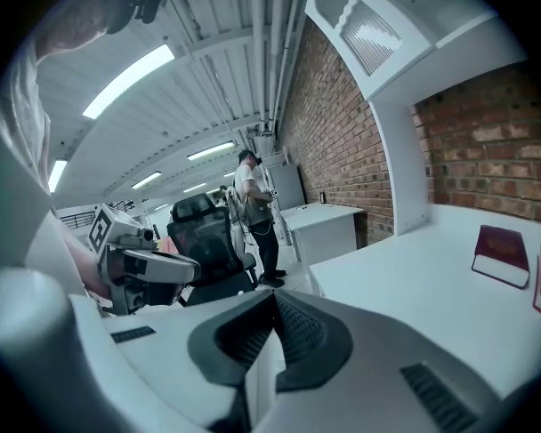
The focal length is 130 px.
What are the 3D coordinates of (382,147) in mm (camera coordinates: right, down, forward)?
(664, -425, 613)

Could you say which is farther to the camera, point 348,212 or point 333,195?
point 333,195

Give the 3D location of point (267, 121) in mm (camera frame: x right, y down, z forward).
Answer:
(-74, -2016, 2515)

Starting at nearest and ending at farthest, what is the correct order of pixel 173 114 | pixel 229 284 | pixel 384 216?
pixel 384 216
pixel 229 284
pixel 173 114

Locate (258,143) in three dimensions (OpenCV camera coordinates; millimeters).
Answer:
(-354, -2123, 3638)

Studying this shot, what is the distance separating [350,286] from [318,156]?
5.337 ft

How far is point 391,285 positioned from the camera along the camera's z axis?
215 mm

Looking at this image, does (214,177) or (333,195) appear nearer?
(333,195)

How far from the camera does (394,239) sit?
14.68 inches

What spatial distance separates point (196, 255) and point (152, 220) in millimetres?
4670

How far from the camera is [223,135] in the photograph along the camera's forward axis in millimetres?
2948

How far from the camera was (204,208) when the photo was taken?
101.0 centimetres

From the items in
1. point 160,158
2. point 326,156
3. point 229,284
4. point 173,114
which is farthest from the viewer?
point 160,158

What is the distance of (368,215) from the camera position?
0.918 m

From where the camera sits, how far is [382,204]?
75.1cm

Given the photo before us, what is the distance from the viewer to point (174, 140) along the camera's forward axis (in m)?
2.490

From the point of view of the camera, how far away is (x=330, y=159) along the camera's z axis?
1276 mm

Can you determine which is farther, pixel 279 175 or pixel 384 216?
pixel 279 175

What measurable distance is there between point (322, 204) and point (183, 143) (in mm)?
3281

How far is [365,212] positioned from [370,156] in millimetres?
444

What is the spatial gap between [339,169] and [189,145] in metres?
3.191

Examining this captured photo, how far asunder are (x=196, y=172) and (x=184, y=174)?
0.429 metres

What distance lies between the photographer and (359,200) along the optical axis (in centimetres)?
99.3
